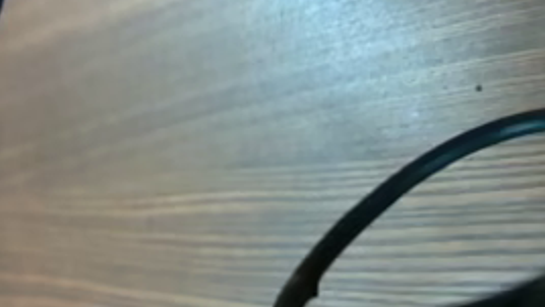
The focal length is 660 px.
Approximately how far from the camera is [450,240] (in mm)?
357

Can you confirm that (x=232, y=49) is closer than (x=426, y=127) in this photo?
No

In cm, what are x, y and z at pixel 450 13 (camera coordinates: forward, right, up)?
(33.3, 9.3, 7.3)

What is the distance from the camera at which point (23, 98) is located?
58.7 cm

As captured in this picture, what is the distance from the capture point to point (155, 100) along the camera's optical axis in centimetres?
48.6

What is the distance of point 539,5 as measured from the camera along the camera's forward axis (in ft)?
0.992

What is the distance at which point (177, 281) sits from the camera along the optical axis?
0.504 meters

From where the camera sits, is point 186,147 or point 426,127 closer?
point 426,127

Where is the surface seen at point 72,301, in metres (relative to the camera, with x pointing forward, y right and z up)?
(0.594, -0.165, -0.124)

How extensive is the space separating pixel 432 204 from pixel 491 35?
9.9cm

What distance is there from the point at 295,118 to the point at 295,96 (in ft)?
0.046

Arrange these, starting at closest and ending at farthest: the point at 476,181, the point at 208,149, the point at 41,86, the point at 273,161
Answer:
the point at 476,181 < the point at 273,161 < the point at 208,149 < the point at 41,86

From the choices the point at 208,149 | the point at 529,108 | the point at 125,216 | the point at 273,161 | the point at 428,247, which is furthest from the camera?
the point at 125,216

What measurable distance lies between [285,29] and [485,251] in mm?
175

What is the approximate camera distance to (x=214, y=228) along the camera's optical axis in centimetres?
47.1

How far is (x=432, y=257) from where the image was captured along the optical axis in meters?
0.366

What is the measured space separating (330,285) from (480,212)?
115mm

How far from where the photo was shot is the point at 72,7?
1.727 ft

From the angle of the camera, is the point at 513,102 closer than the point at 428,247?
Yes

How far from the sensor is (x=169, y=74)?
47.2cm

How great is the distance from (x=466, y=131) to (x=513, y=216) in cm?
5.0

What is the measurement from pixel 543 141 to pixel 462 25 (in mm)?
72

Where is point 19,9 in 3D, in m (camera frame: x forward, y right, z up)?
(0.570, -0.207, 0.121)
